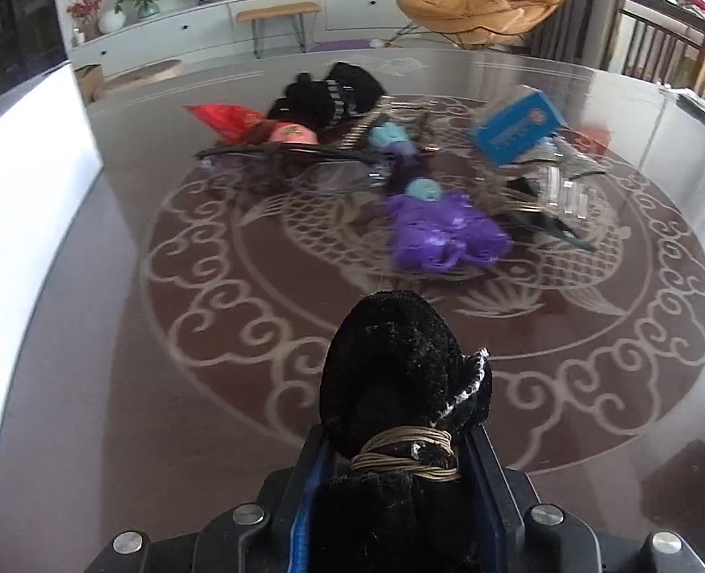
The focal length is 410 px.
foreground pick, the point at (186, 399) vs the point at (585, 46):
The point at (186, 399).
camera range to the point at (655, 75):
150.1 cm.
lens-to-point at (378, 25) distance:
221.5 cm.
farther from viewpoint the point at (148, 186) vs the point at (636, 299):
The point at (148, 186).
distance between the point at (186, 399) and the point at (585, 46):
262.3 cm.
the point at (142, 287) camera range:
17.9 cm.
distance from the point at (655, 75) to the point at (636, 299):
225.5 cm.
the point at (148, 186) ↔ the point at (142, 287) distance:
9.9 cm.
